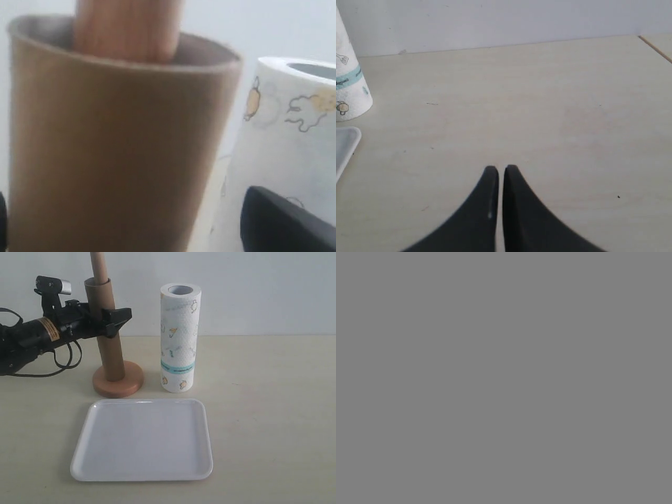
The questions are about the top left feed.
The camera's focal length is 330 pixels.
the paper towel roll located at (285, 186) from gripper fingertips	9.9 centimetres
